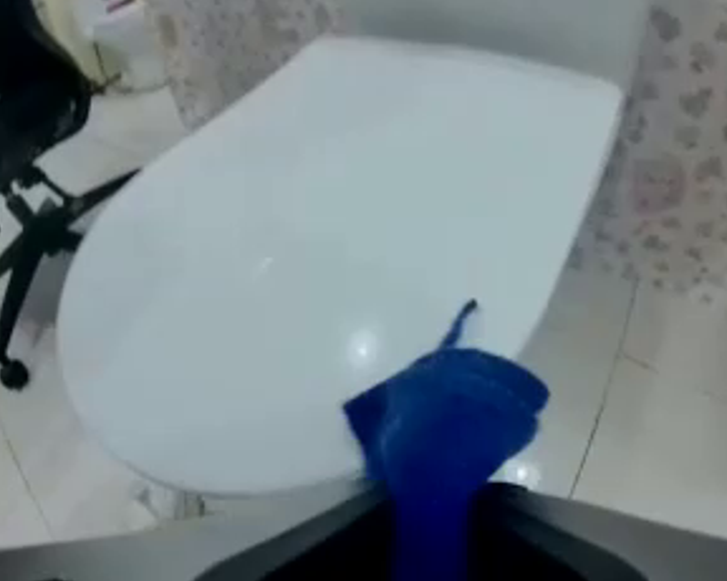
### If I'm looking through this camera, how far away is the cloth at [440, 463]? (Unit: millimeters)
86 mm from the camera.

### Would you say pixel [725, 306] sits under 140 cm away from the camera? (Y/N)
Y

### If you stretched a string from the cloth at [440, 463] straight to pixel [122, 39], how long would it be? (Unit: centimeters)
That's roughly 244.7 cm.

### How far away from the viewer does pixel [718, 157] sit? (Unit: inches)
16.5 in, roughly.

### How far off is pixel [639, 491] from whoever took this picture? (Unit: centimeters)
It's 47.1 cm away.

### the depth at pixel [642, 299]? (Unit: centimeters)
The depth is 64.7 cm.

